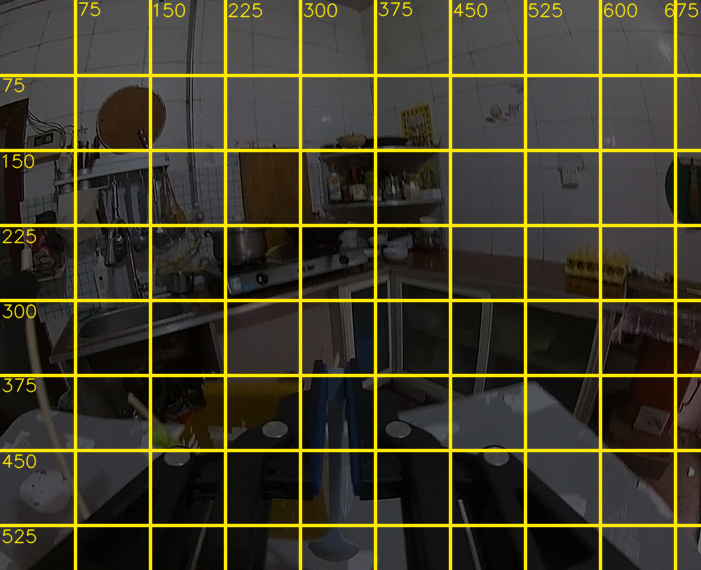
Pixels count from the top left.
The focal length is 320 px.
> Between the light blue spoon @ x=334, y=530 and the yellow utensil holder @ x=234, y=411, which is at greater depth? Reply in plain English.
The yellow utensil holder is the farther one.
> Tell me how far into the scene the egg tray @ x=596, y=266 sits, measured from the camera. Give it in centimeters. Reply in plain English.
I'd say 105.5 cm.
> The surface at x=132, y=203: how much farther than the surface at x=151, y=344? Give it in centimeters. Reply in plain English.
Estimated 23.1 cm.
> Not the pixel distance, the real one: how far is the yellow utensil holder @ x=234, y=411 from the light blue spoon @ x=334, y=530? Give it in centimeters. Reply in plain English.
roughly 21.3 cm
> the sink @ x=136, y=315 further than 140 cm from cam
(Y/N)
N
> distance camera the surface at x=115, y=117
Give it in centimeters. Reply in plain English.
I'd estimate 106.9 cm.
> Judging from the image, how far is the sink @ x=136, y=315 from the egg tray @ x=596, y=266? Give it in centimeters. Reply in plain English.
Approximately 190.5 cm.
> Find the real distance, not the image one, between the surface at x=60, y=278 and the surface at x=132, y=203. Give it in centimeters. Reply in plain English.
52.6 cm
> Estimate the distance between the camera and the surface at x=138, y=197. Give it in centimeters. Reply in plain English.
Estimated at 122.4 cm.
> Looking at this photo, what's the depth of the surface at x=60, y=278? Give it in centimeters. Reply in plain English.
Its depth is about 104.1 cm.
